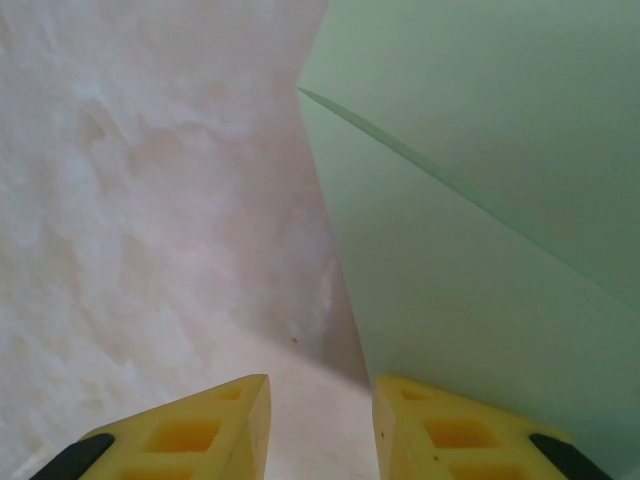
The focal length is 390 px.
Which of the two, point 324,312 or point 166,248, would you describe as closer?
point 324,312

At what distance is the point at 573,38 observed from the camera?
0.066 meters

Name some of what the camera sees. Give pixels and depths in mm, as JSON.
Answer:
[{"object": "paper", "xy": [480, 250], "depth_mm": 77}]

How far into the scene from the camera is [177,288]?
0.126m

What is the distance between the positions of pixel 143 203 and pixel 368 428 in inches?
3.75

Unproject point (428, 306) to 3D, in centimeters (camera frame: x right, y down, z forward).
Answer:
(2.3, 1.3, 8.5)

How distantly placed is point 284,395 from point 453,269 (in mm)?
64

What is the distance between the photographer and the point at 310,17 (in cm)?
8.9

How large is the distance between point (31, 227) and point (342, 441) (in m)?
0.146

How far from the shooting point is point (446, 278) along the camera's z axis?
8.1 cm

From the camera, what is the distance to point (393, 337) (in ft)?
0.297

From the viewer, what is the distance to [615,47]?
0.209ft

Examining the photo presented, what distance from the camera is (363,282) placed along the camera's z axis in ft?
0.304

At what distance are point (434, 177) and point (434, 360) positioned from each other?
0.130 feet

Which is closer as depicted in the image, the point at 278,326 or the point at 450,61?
the point at 450,61

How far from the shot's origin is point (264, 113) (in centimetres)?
9.9

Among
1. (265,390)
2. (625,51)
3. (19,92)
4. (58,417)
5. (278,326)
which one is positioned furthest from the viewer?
(58,417)

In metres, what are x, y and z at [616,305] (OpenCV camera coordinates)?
(0.052, 0.011, 0.068)
